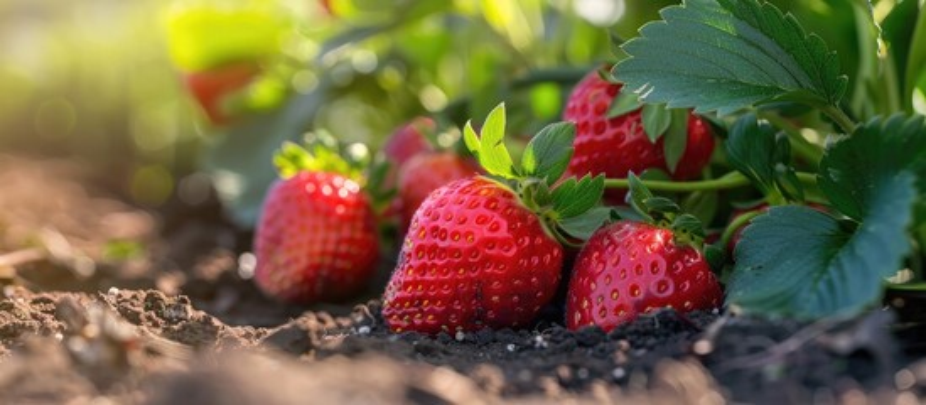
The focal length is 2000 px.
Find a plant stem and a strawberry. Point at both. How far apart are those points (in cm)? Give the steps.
Plant stem: pixel (699, 184), depth ≈ 43.4 cm
Strawberry: pixel (493, 237), depth ≈ 41.0 cm
Difference in the image plane ≈ 4.6 cm
Depth difference = 43.4 − 41.0 = 2.4 cm
Distance = √(difference in the image plane² + depth difference²) = √(4.6² + 2.4²) = 5.2 cm
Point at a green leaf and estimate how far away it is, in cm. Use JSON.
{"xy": [820, 257], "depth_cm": 38.0}
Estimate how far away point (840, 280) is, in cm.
36.9
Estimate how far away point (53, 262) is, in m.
0.52
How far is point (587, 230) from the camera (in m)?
0.41
